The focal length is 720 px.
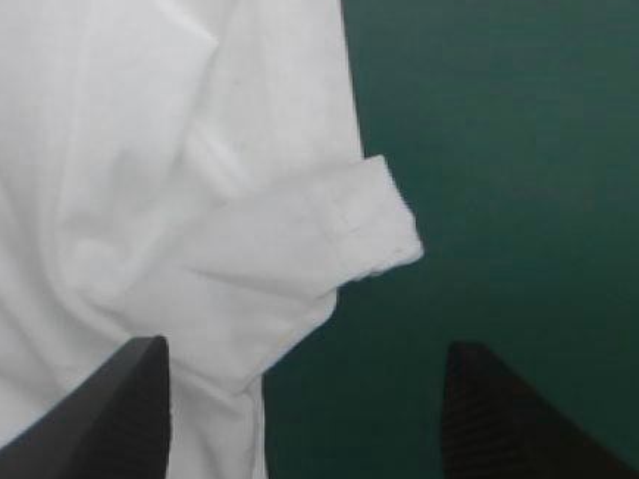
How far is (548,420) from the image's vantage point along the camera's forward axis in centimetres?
9.4

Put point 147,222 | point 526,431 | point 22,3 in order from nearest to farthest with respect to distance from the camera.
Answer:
1. point 526,431
2. point 22,3
3. point 147,222

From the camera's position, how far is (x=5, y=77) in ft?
0.573

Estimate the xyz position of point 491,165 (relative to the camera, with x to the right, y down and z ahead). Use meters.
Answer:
(0.052, -0.023, 0.221)

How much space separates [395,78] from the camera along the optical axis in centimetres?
21.3

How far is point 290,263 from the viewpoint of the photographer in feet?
0.589

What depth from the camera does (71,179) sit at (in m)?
0.184

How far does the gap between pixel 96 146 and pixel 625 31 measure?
15.4 centimetres

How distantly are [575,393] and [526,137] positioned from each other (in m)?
0.085

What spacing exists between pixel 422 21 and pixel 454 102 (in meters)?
0.026

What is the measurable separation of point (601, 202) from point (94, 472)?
0.184 meters

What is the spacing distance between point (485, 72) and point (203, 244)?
0.322ft

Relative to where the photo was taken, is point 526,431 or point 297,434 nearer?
point 526,431

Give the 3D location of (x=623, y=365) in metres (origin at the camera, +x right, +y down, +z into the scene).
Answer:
(0.097, 0.040, 0.239)

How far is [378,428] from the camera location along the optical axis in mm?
241

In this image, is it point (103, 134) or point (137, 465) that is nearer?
point (137, 465)

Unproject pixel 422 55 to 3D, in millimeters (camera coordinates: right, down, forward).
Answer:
(30, -54, 212)

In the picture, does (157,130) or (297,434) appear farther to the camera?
(297,434)

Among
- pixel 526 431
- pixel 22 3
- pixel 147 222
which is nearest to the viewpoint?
pixel 526 431

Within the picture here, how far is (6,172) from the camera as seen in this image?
0.179 metres

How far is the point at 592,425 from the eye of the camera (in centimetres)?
24.4

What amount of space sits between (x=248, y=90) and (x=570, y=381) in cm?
13.8

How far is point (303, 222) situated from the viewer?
184 millimetres
